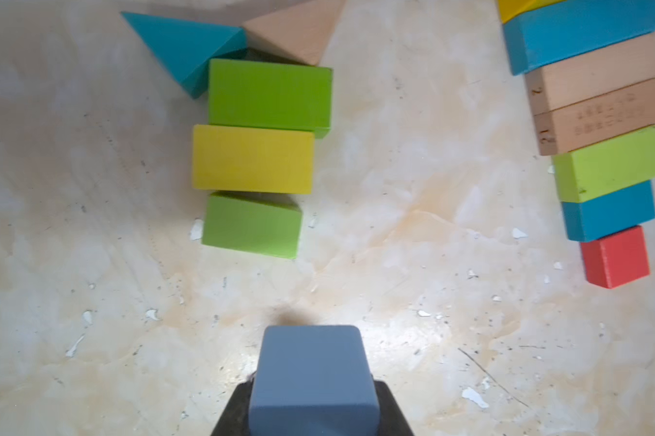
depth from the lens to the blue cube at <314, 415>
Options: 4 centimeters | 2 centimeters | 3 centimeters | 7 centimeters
7 centimeters
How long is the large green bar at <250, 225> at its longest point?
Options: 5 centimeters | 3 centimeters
5 centimeters
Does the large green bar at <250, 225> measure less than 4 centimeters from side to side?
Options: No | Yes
Yes
